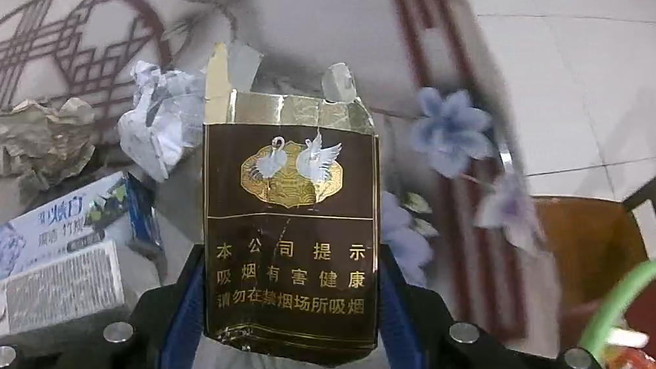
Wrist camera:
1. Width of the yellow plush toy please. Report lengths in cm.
not in view
